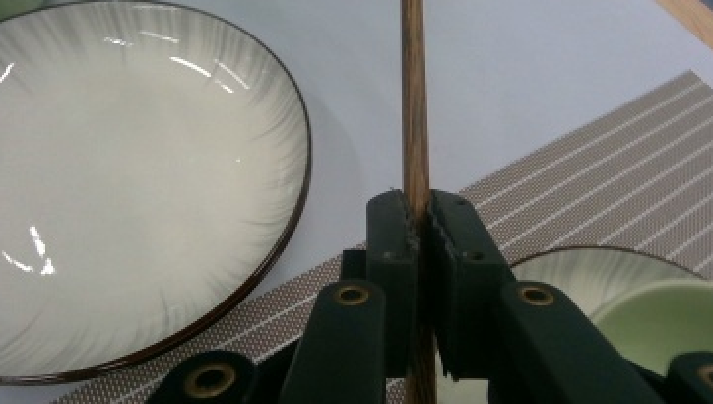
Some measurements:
**Quick one: depth of the point at (481,75)? [millimeters]**
~273 millimetres

**How much distance lies between the point at (603,361) and the point at (73,337), point to point? [millimeters]**
~179 millimetres

**Under 70 millimetres from the camera, the point at (73,337)? Answer yes or no.**
No

